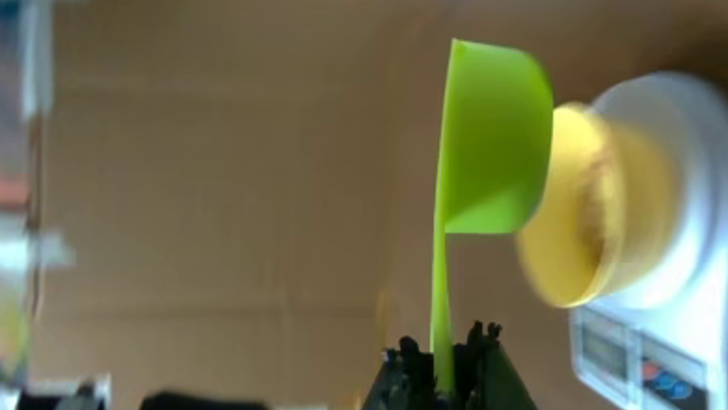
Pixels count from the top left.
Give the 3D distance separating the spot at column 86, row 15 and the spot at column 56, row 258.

Around 40.3cm, point to point.

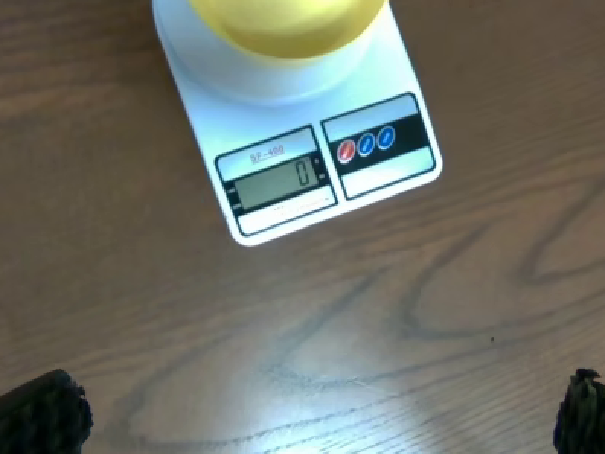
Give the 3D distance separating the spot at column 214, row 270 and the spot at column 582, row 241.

Around 27.0cm, point to point.

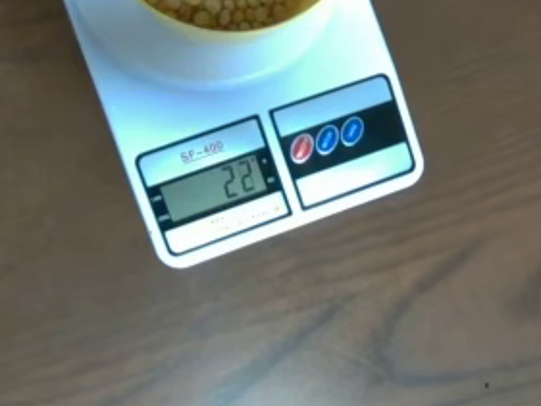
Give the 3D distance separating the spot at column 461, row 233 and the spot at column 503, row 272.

Around 3.4cm, point to point.

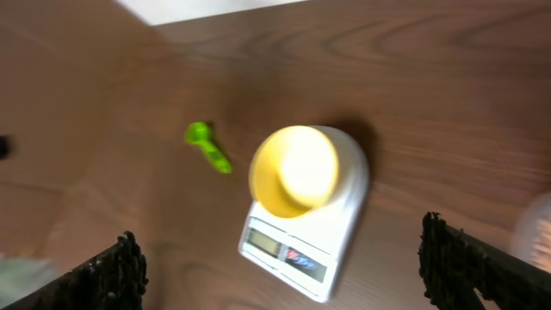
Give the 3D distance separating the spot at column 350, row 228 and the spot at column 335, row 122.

Around 16.1cm, point to point.

